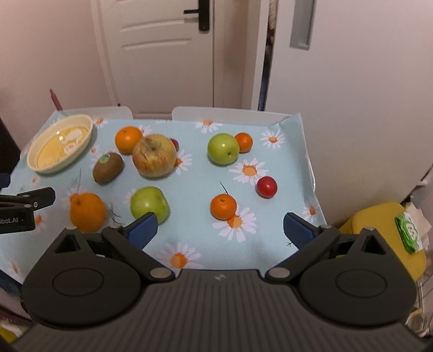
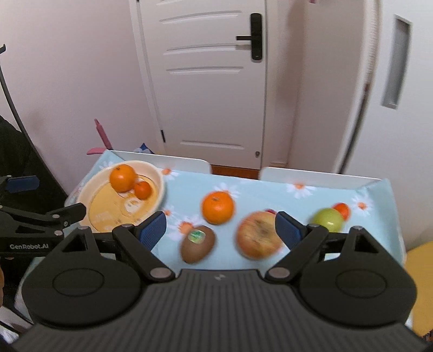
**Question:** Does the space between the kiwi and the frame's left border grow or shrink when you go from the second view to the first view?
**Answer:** shrink

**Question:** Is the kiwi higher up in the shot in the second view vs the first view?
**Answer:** no

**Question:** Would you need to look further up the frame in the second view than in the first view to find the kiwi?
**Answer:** no

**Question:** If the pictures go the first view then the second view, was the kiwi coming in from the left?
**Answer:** yes

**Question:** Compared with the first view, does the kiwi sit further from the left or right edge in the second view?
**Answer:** left

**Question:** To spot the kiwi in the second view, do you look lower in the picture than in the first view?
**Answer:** yes

